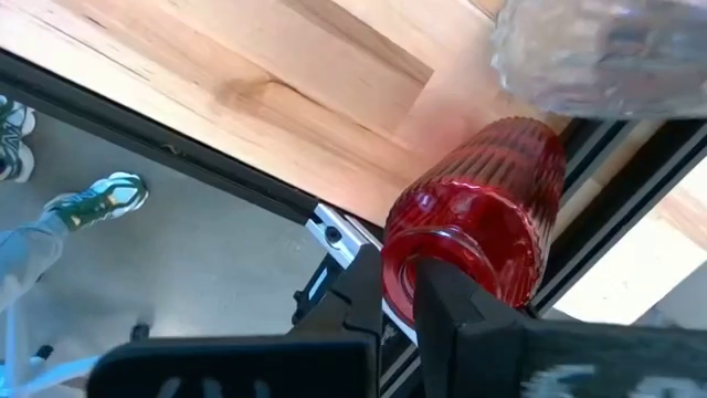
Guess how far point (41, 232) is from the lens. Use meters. 1.001 meters.
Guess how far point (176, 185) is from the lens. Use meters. 1.109 meters.
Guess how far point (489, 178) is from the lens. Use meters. 0.109 meters.
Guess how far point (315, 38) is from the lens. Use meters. 0.175 meters.
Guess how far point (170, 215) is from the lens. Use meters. 1.152 meters.
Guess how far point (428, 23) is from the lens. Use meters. 0.177 meters.
